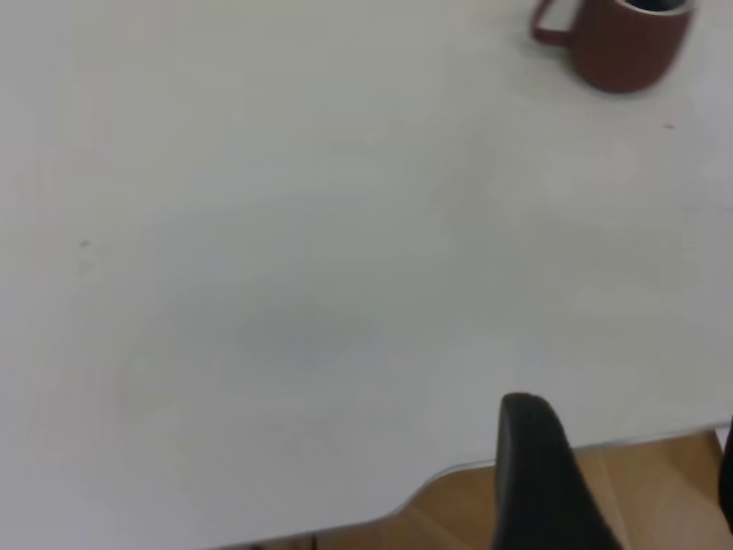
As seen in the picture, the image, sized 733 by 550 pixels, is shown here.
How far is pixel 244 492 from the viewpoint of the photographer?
0.454 m

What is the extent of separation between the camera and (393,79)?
1.965ft

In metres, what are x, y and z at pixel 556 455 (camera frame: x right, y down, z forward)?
(0.026, 0.025, 0.102)

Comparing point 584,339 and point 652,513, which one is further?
point 652,513

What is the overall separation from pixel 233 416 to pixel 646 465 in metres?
1.069

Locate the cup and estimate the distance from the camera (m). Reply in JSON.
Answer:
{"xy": [624, 45], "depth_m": 0.548}

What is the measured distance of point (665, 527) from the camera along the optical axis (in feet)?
4.183

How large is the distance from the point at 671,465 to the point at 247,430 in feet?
3.578

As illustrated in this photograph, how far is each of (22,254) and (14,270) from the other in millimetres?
14

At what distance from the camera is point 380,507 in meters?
0.452

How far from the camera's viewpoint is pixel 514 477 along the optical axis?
3.84 inches

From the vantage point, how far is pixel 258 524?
0.447 m

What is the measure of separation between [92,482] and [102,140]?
0.270m

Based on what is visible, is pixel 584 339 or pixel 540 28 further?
pixel 540 28

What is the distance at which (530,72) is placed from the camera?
0.604 metres

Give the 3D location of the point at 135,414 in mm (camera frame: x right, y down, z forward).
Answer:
(-160, 88, 475)

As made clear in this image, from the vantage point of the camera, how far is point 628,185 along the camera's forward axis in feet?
1.830

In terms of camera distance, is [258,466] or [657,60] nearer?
[258,466]
